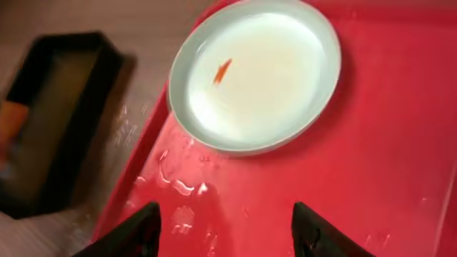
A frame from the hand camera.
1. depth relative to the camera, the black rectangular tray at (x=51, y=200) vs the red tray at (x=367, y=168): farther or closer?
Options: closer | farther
farther
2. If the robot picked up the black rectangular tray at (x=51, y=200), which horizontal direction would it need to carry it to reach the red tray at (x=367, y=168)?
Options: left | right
right
